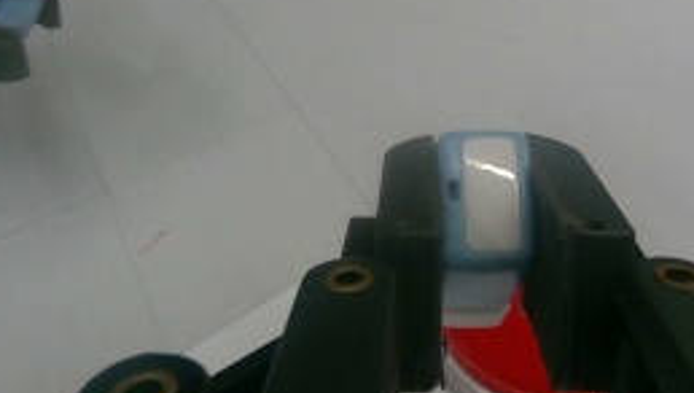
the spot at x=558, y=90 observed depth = 11 in
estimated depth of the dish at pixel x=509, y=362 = 7 in
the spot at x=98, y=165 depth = 11 in
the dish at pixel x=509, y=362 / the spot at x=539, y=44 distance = 7 in
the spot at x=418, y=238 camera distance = 3 in
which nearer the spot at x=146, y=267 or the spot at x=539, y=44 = the spot at x=146, y=267
